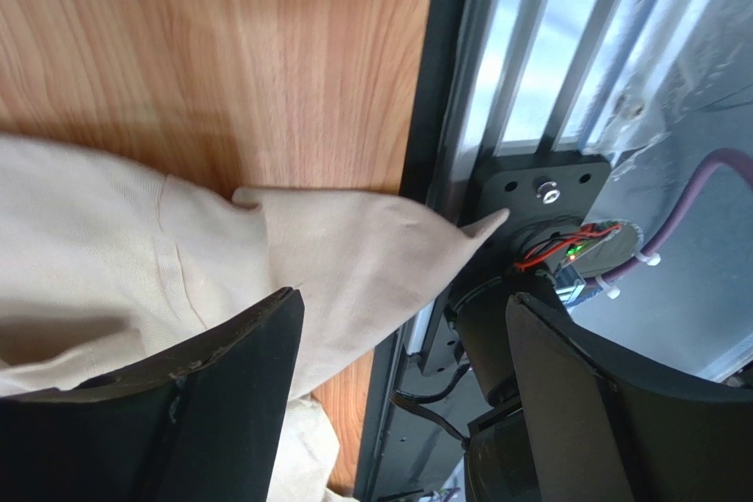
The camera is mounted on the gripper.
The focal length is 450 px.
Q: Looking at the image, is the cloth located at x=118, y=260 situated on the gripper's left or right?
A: left
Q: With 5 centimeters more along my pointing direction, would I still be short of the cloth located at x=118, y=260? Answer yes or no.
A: No.
